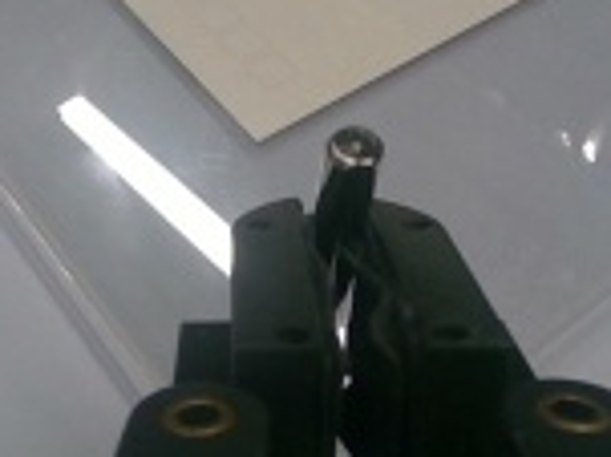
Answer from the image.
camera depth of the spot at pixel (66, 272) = 21.6 centimetres
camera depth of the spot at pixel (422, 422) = 8.0 centimetres
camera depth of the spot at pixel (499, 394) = 7.9 centimetres
